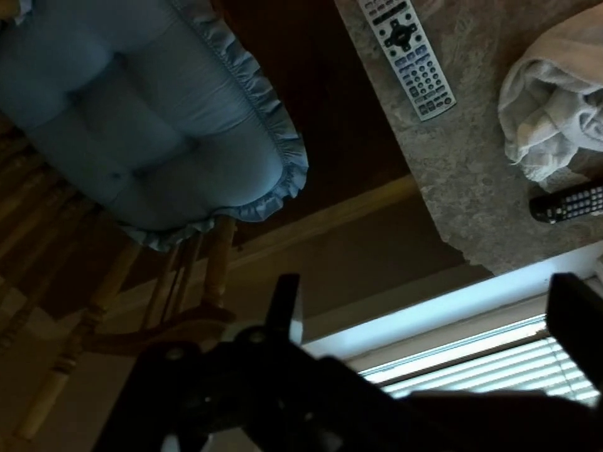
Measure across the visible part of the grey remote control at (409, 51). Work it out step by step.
Physical size ≈ 5.0 cm
Endpoints: (389, 62), (429, 42)
Size in the image = √((429 − 389)² + (62 − 42)²) = 45 px
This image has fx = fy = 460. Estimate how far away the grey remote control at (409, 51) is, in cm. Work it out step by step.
Distance = focal length × physical size / size in the image = 460 × 5.0 / 45 = 51.1 cm
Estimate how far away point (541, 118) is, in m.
0.563
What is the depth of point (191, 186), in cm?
78.6
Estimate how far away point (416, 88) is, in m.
0.566
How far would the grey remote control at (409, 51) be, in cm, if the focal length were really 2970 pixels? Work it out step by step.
Distance = focal length × physical size / size in the image = 2970 × 5.0 / 45 = 330.0 cm
